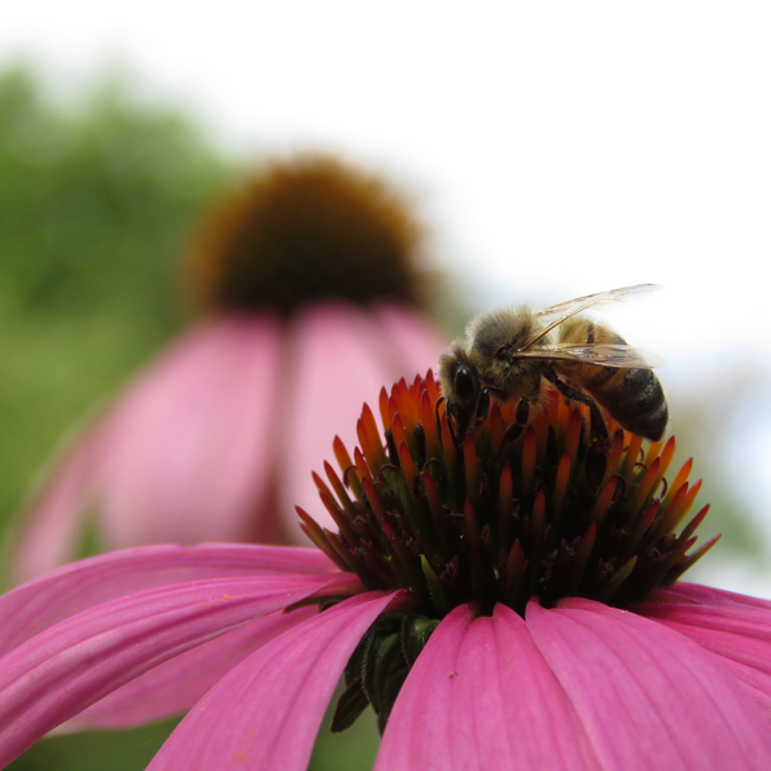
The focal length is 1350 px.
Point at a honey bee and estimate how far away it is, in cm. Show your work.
Location: (561, 362)
Endpoints: (439, 359), (660, 364)
Apparent span = √((660 - 439)² + (364 - 359)²) = 221 px
Physical span ≈ 1.3 cm
Distance from the camera = focal length · physical span / apparent span = 1350 · 1.3 / 221 = 7.9 cm
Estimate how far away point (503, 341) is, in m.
0.08
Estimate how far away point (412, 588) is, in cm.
7.2
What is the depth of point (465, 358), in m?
0.08
